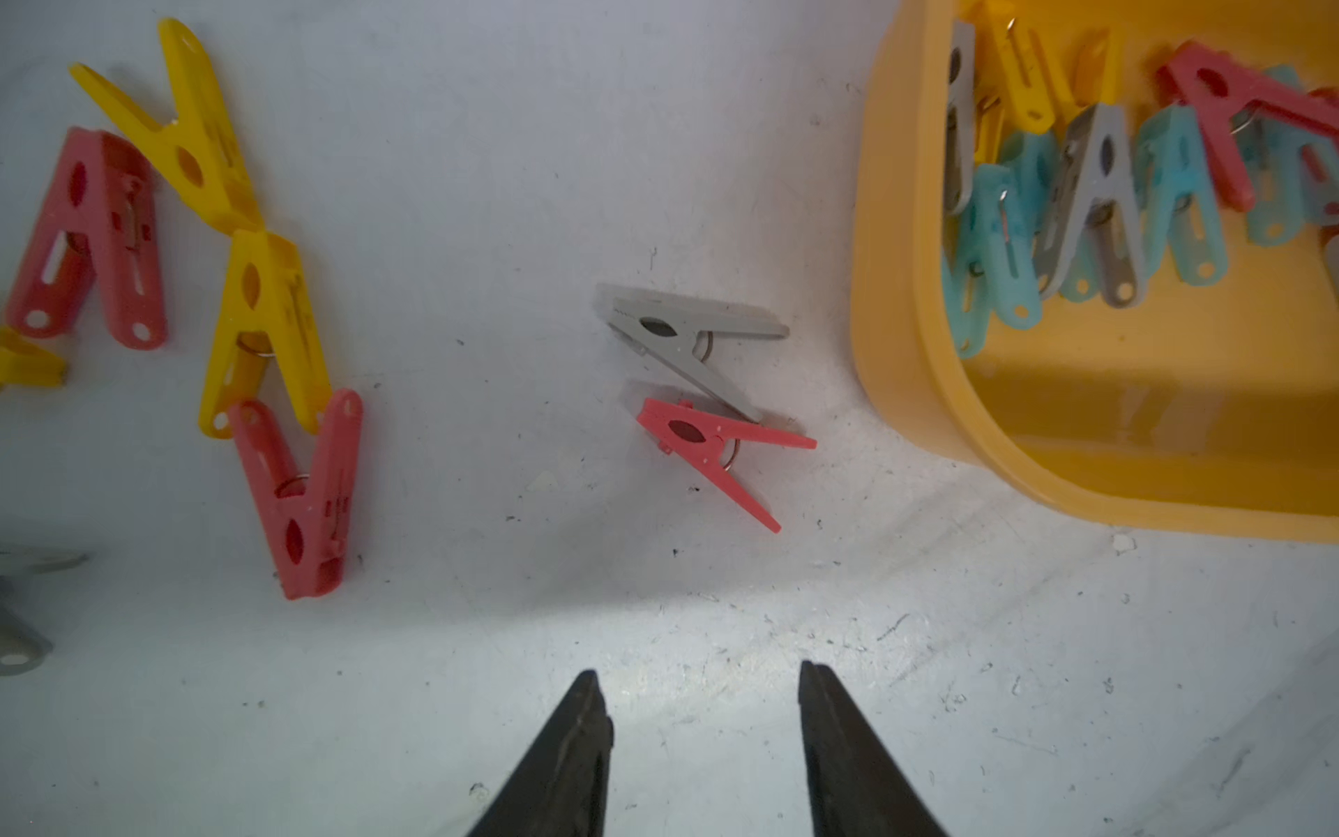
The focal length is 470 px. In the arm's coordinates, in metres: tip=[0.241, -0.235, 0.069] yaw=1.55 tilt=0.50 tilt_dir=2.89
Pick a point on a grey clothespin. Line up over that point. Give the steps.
Grey clothespin: at (662, 326)
Where the gripper would land: (666, 590)
Offset right in the image ≈ -0.001 m
Offset up in the image ≈ 0.079 m
Image right, in the arm's axes = (cos(yaw), sin(yaw)) = (cos(1.55), sin(1.55)) = (0.021, 1.000)
Image up, in the arm's axes = (-sin(yaw), cos(yaw)) = (-1.000, 0.021)
Move = offset right * image right + offset up * image up = -0.001 * (0.021, 1.000) + 0.079 * (-1.000, 0.021) = (-0.079, 0.001) m
New position = tip + move = (0.241, -0.235) + (-0.079, 0.001) = (0.162, -0.234) m
Distance to move = sqrt((-0.079)^2 + 0.001^2) = 0.079 m
Lined up before the move (within 0.02 m)? 0.079 >= 0.02, so no
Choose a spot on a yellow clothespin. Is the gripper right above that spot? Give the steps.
Yellow clothespin: at (192, 152)
Where the gripper would land: (666, 590)
Offset right in the image ≈ -0.129 m
Offset up in the image ≈ 0.118 m
Image right, in the arm's axes = (cos(yaw), sin(yaw)) = (cos(1.55), sin(1.55)) = (0.021, 1.000)
Image up, in the arm's axes = (-sin(yaw), cos(yaw)) = (-1.000, 0.021)
Move = offset right * image right + offset up * image up = -0.129 * (0.021, 1.000) + 0.118 * (-1.000, 0.021) = (-0.121, -0.127) m
New position = tip + move = (0.241, -0.235) + (-0.121, -0.127) = (0.120, -0.362) m
Distance to move = sqrt((-0.121)^2 + (-0.127)^2) = 0.175 m
Lined up (within 0.02 m)? 0.175 >= 0.02, so no
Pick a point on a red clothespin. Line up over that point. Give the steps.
Red clothespin: at (694, 434)
Where the gripper would land: (666, 590)
Offset right in the image ≈ 0.009 m
Offset up in the image ≈ 0.046 m
Image right, in the arm's axes = (cos(yaw), sin(yaw)) = (cos(1.55), sin(1.55)) = (0.021, 1.000)
Image up, in the arm's axes = (-sin(yaw), cos(yaw)) = (-1.000, 0.021)
Move = offset right * image right + offset up * image up = 0.009 * (0.021, 1.000) + 0.046 * (-1.000, 0.021) = (-0.046, 0.010) m
New position = tip + move = (0.241, -0.235) + (-0.046, 0.010) = (0.195, -0.225) m
Distance to move = sqrt((-0.046)^2 + 0.010^2) = 0.047 m
Lined up before the move (within 0.02 m)? 0.047 >= 0.02, so no
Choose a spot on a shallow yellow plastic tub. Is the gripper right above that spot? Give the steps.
Shallow yellow plastic tub: at (1160, 413)
Where the gripper would land: (666, 590)
Offset right in the image ≈ 0.174 m
Offset up in the image ≈ 0.053 m
Image right, in the arm's axes = (cos(yaw), sin(yaw)) = (cos(1.55), sin(1.55)) = (0.021, 1.000)
Image up, in the arm's axes = (-sin(yaw), cos(yaw)) = (-1.000, 0.021)
Move = offset right * image right + offset up * image up = 0.174 * (0.021, 1.000) + 0.053 * (-1.000, 0.021) = (-0.049, 0.175) m
New position = tip + move = (0.241, -0.235) + (-0.049, 0.175) = (0.192, -0.060) m
Distance to move = sqrt((-0.049)^2 + 0.175^2) = 0.182 m
Lined up (within 0.02 m)? 0.182 >= 0.02, so no
